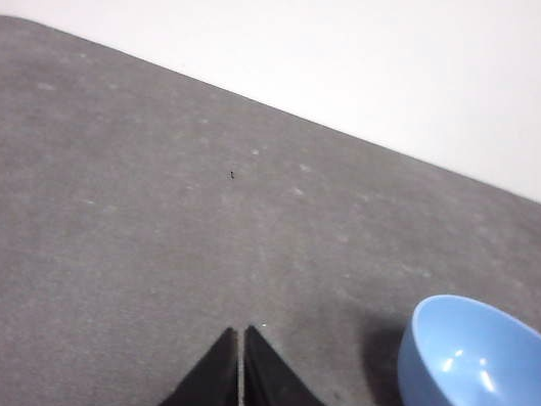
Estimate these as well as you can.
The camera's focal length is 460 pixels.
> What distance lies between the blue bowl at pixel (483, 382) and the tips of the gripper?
Something like 0.268 m.
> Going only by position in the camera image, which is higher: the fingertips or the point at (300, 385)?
The fingertips are higher in the camera image.
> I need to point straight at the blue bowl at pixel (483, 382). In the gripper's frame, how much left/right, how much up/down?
Shift 0.165 m right and 0.140 m down.
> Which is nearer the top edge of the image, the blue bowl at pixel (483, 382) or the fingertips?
The fingertips are closer to the top edge than the blue bowl at pixel (483, 382).
